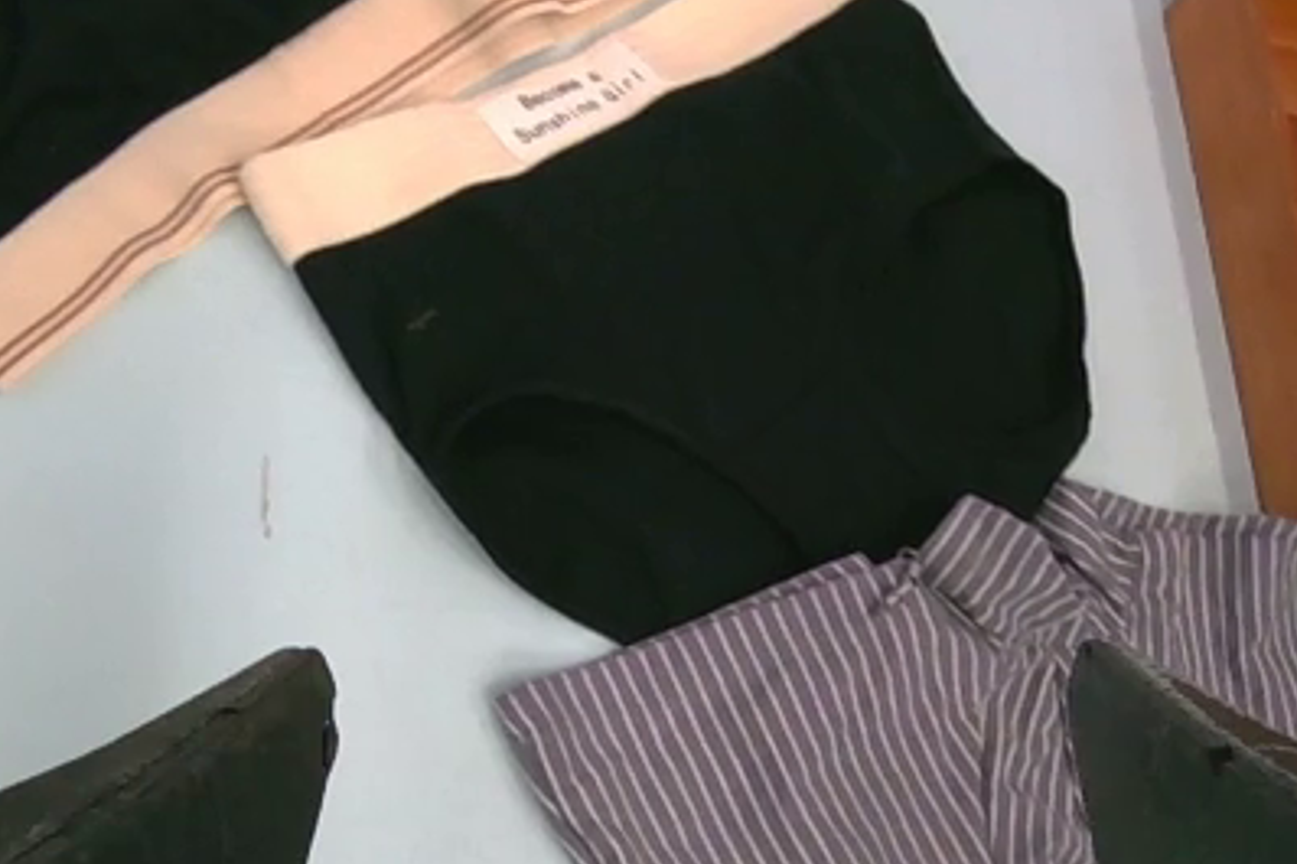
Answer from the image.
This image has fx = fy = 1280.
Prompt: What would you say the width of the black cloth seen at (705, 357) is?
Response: Approximately 172 millimetres.

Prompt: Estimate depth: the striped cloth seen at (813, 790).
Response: Approximately 395 millimetres.

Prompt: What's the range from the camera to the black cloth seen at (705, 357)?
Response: Approximately 429 millimetres.

